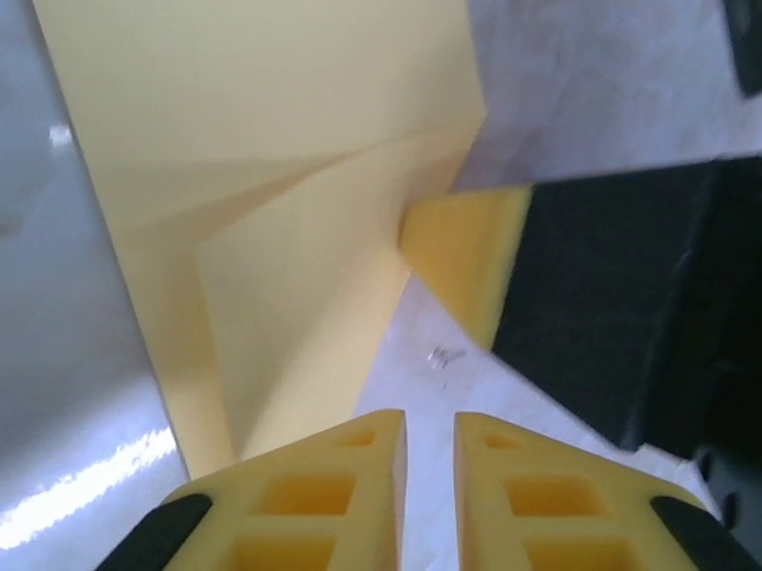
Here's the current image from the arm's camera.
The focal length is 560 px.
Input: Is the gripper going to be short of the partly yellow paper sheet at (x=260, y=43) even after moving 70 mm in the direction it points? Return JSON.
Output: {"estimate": false}
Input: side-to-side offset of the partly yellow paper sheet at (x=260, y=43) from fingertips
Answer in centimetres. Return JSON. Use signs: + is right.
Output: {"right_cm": -3.5}
